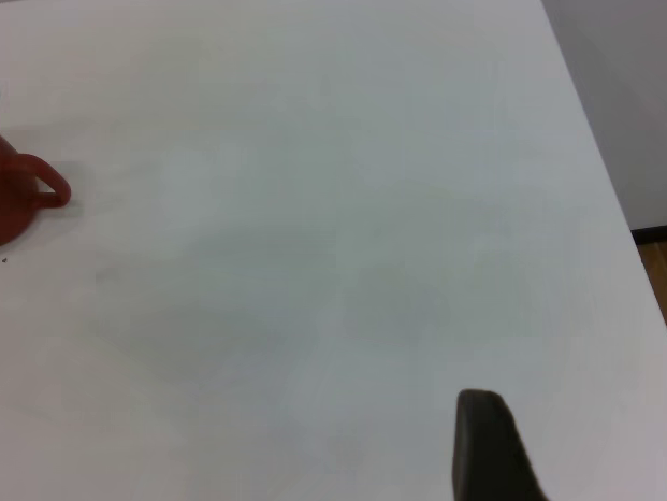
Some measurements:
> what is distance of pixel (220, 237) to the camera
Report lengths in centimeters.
49.3 centimeters
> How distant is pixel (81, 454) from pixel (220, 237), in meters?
0.176 meters
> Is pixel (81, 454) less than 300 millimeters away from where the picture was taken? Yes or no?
no
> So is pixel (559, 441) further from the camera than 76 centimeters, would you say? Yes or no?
no
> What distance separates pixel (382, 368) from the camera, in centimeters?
44.0 centimeters
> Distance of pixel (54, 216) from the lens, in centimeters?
50.6 centimeters
